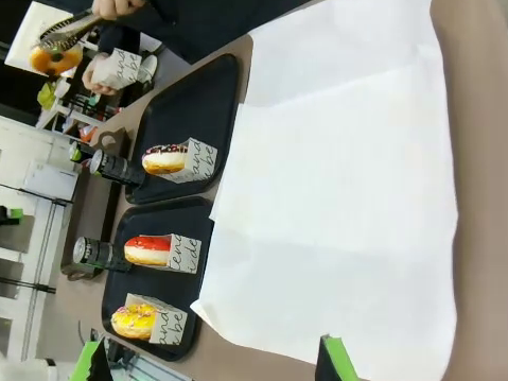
Locate a white paper and estimate the distance from the camera (cm).
Answer:
<339, 185>, 39.1 cm
The donuts at <165, 159> — how wide is it in reality, in cm? Reply in plain English.
Answer:
Around 4.2 cm, I'd say.
